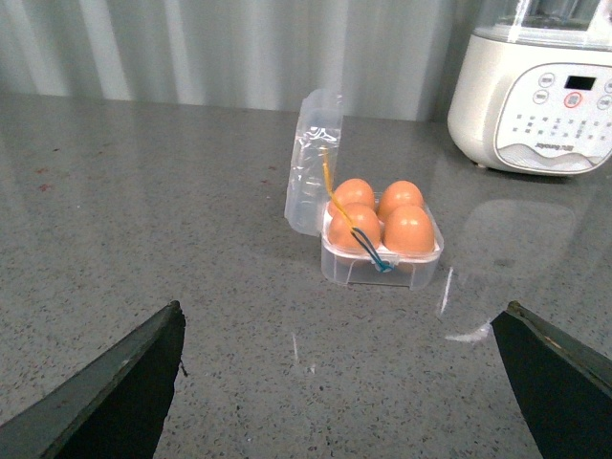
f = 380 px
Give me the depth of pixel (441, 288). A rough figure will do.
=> 322 millimetres.
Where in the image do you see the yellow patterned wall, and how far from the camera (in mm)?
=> Can't see any yellow patterned wall.
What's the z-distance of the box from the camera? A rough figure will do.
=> 299 millimetres.
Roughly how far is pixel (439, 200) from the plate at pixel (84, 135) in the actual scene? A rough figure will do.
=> Plate not visible.
